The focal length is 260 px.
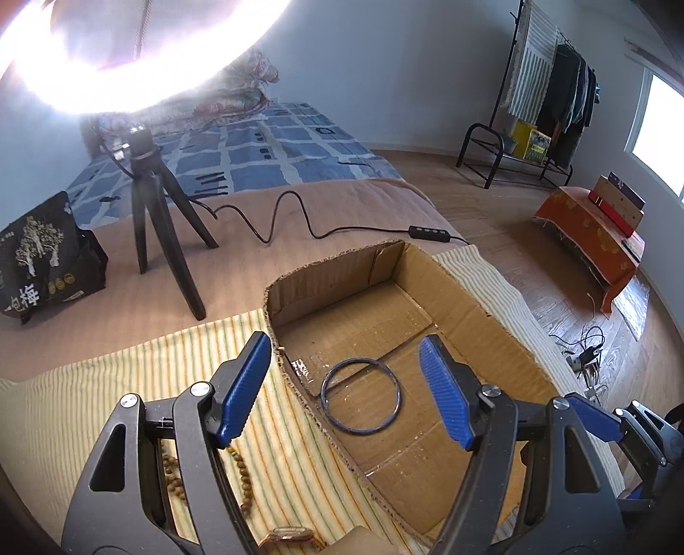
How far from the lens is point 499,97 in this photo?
1178 mm

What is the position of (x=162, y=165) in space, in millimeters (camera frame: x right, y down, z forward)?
(-171, -99, 193)

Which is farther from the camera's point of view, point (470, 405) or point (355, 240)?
point (355, 240)

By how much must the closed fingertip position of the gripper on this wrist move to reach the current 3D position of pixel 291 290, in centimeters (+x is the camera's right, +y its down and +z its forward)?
(-4.6, -1.6, 10.0)

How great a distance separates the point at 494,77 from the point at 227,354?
238.1 centimetres

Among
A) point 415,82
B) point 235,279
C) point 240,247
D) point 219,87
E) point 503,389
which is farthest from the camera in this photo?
point 415,82

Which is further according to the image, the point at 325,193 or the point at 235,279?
the point at 325,193

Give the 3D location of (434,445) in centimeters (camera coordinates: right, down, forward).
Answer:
(7.8, 15.0, 17.9)

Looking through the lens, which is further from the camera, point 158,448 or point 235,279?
point 235,279

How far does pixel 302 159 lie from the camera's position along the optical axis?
1.941 ft

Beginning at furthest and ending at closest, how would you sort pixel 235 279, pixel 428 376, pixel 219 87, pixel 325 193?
pixel 219 87 → pixel 325 193 → pixel 235 279 → pixel 428 376

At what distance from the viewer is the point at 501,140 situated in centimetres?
127.2

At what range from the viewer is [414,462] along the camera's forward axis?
167mm

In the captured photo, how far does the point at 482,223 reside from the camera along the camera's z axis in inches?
44.89

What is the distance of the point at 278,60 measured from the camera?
3.404 feet

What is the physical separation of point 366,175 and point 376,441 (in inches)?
20.41

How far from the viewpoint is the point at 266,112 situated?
0.985 meters

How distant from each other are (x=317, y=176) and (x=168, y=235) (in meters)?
0.378

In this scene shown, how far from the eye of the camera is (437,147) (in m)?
1.802

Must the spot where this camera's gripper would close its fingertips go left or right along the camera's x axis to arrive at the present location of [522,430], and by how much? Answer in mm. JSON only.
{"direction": "right", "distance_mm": 56}

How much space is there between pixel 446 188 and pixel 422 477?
1469 mm

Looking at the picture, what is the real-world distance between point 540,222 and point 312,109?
142.8 cm

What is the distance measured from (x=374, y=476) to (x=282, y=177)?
0.523 metres

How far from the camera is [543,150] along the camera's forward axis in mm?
1506

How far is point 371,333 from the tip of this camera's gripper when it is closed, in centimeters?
13.1

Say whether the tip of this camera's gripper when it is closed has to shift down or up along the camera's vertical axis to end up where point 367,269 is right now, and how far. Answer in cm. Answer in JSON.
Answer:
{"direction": "up", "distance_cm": 3.5}

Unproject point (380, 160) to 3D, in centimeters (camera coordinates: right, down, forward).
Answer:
(9.9, -28.7, 64.7)
